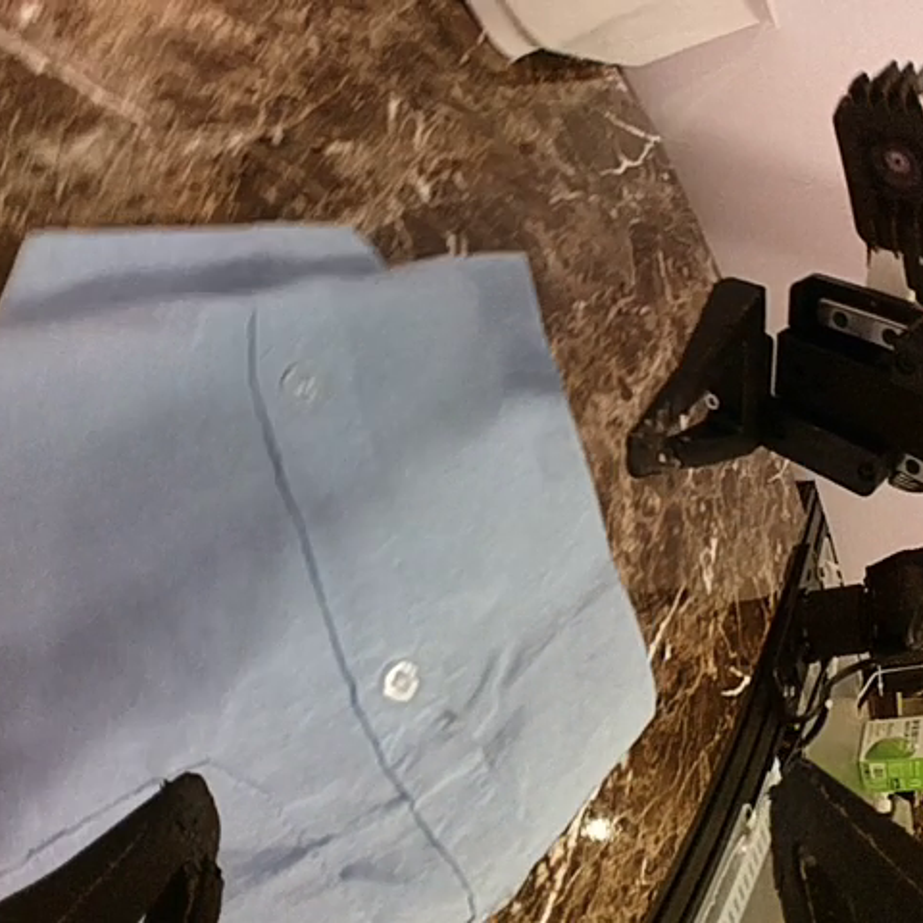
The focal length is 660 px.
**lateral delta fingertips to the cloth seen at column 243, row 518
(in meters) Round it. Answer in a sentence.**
Seen from the wrist camera, the cloth seen at column 243, row 518 is offset from the fingertips by 0.06 m to the left.

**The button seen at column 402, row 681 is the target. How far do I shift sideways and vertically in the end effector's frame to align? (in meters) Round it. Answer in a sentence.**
To line the gripper up with the button seen at column 402, row 681 in its own frame, it should move 0.02 m to the left and 0.04 m down.

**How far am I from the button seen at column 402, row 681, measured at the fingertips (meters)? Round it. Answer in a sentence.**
Right now, the button seen at column 402, row 681 is 0.09 m from the gripper tips.

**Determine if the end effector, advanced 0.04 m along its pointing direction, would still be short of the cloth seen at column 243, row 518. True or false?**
True.

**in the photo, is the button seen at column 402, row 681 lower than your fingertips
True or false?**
False.

